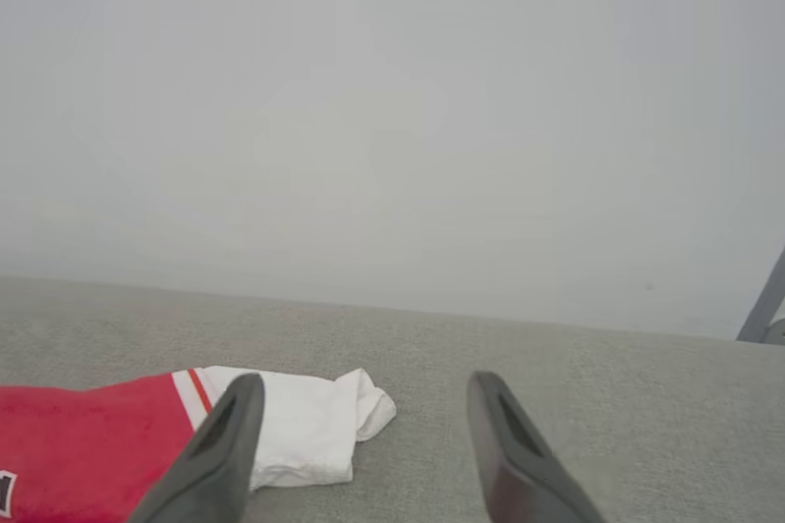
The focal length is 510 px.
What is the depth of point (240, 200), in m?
0.534
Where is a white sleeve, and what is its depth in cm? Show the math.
Pixel: (353, 411)
Edges: (293, 485), (296, 375)
Size in the image = √((296 - 293)² + (485 - 375)²) = 110 px
Real size ≈ 5.9 cm
Depth = focal length · real size / size in the image = 510 · 5.9 / 110 = 27.4 cm
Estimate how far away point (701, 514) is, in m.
0.242
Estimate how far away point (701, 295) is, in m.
0.508
